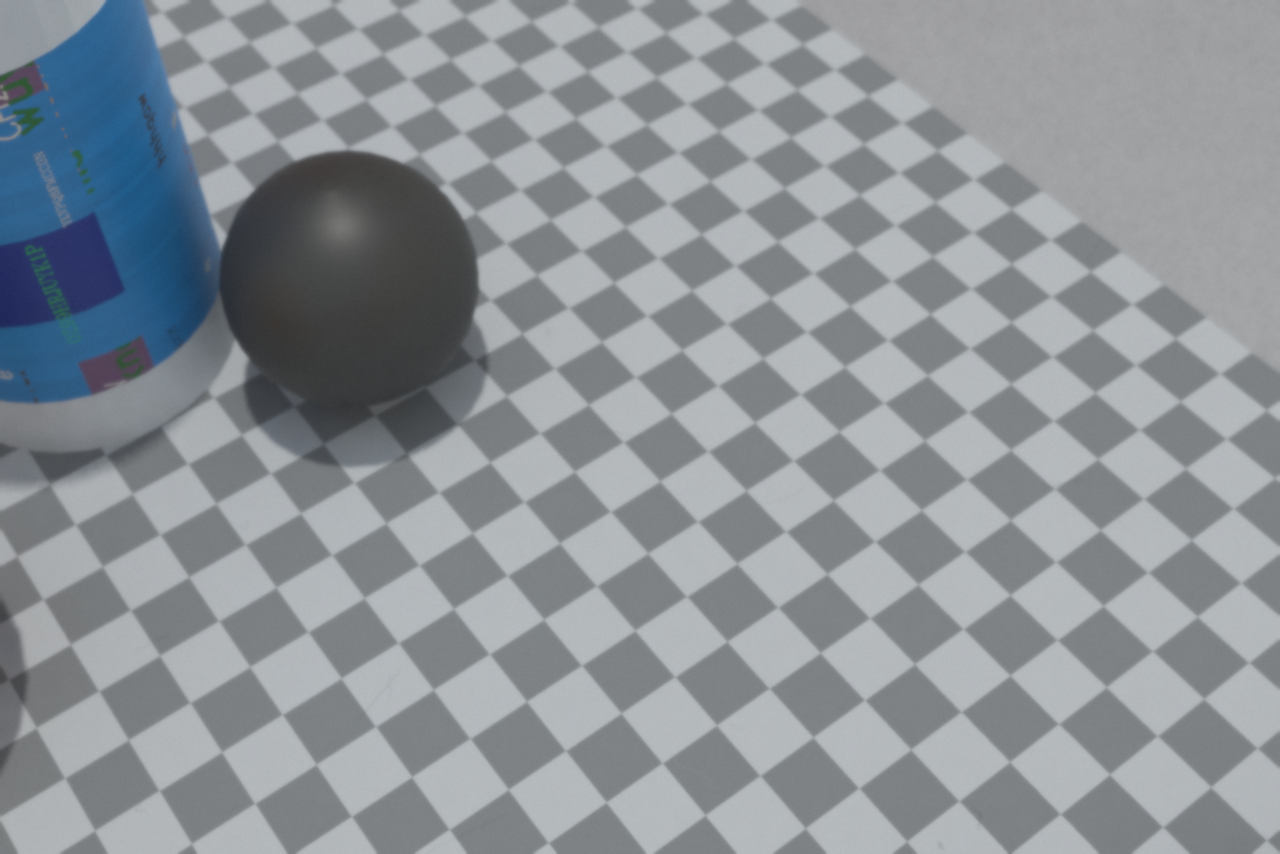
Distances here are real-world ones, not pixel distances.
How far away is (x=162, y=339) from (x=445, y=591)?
70 millimetres

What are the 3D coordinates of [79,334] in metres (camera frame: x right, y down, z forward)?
(-0.098, -0.016, 0.280)

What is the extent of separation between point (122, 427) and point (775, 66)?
6.60 inches

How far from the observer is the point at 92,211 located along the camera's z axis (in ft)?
0.866

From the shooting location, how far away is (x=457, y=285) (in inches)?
11.27

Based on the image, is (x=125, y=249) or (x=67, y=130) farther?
(x=125, y=249)

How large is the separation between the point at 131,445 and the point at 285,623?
0.052m

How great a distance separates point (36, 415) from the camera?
294 millimetres

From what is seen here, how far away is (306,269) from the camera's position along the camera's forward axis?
0.897 ft

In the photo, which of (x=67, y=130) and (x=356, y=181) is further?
(x=356, y=181)

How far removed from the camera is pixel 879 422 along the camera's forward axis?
0.305 meters

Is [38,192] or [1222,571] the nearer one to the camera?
[38,192]

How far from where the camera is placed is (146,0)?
0.386m

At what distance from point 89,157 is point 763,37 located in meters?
0.173

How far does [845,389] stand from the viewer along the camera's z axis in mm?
310

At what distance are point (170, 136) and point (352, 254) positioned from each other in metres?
0.039

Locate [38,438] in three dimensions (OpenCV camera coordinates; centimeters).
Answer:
(-11.3, 0.2, 30.0)

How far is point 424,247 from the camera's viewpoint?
280mm

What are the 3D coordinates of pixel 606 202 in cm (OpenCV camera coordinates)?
(-0.7, -4.8, 34.2)

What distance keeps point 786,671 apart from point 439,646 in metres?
0.060

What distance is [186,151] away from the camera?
0.288m
